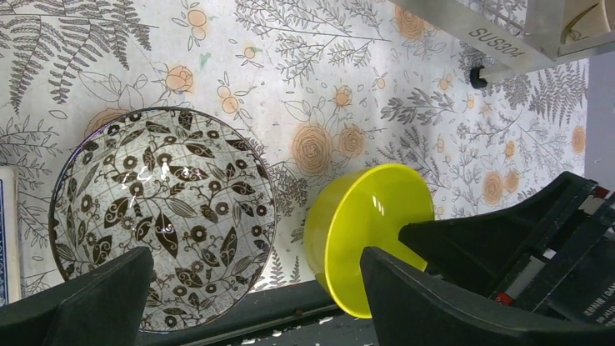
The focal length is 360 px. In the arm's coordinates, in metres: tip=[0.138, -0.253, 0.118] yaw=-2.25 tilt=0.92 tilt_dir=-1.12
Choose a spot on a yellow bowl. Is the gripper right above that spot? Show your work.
Yellow bowl: pixel (375, 199)
Going straight down, the gripper lands at: (186, 223)
Error right in the image ≈ 0.153 m
Error up in the image ≈ 0.012 m
Image right, in the arm's axes = (cos(yaw), sin(yaw)) = (cos(-2.25), sin(-2.25)) = (-0.628, -0.778)
Image up, in the arm's axes = (-sin(yaw), cos(yaw)) = (0.778, -0.628)
Move = error right * image right + error up * image up = 0.153 * (-0.628, -0.778) + 0.012 * (0.778, -0.628) = (-0.087, -0.127) m
Target = tip + move = (0.138, -0.253) + (-0.087, -0.127) = (0.051, -0.380) m
Distance to move = sqrt((-0.087)^2 + (-0.127)^2) = 0.154 m
Lined up (within 0.02 m)? 0.154 >= 0.02, so no
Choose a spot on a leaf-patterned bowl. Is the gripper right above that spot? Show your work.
Leaf-patterned bowl: pixel (164, 187)
Going straight down, the gripper lands at: (186, 223)
Error right in the image ≈ -0.014 m
Error up in the image ≈ 0.024 m
Image right, in the arm's axes = (cos(yaw), sin(yaw)) = (cos(-2.25), sin(-2.25)) = (-0.628, -0.778)
Image up, in the arm's axes = (-sin(yaw), cos(yaw)) = (0.778, -0.628)
Move = error right * image right + error up * image up = -0.014 * (-0.628, -0.778) + 0.024 * (0.778, -0.628) = (0.027, -0.004) m
Target = tip + move = (0.138, -0.253) + (0.027, -0.004) = (0.165, -0.257) m
Distance to move = sqrt(0.027^2 + (-0.004)^2) = 0.027 m
Lined up (within 0.02 m)? 0.027 >= 0.02, so no
